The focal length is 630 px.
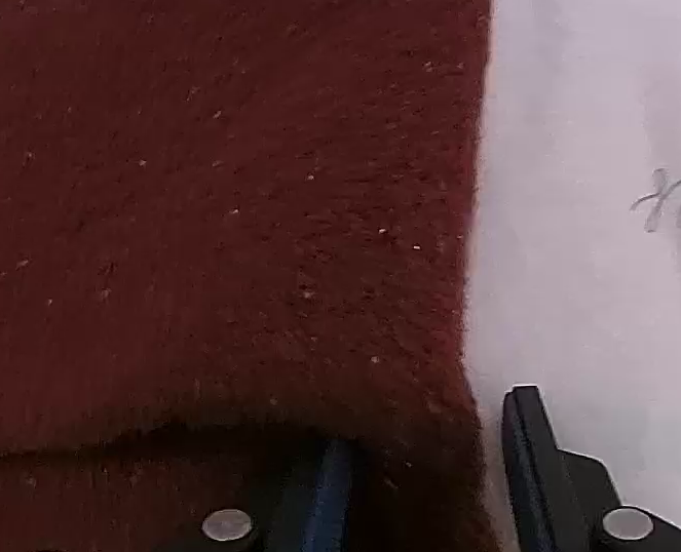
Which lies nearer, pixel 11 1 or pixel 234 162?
pixel 234 162

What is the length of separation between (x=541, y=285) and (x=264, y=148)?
0.234 feet

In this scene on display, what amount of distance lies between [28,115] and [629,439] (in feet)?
0.595

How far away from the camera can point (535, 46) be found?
16.2 centimetres

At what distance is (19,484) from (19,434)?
0.016 meters

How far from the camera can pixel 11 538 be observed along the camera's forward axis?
5.56 inches

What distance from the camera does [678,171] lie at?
14.4cm

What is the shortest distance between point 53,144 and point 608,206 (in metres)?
0.148

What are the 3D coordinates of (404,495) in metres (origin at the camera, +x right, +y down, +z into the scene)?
(0.011, 0.041, 0.113)

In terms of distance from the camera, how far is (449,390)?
10.3cm

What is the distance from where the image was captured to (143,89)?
0.157 m

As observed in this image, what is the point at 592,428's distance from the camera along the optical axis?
133 mm

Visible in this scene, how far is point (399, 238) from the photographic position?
115 millimetres

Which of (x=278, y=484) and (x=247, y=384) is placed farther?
(x=247, y=384)

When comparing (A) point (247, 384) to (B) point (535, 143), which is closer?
(A) point (247, 384)

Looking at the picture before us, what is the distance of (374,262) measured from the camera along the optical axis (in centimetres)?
11.4

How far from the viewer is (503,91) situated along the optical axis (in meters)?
0.160

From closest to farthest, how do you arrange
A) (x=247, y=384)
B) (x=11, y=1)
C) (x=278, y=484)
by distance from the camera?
1. (x=278, y=484)
2. (x=247, y=384)
3. (x=11, y=1)

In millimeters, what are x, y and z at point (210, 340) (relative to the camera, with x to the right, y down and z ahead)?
(-26, 13, 122)

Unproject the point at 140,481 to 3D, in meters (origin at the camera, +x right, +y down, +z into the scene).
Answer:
(-0.047, 0.048, 0.137)

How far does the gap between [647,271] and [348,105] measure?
81mm

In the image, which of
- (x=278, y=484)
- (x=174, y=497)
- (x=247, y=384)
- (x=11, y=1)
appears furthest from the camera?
(x=11, y=1)
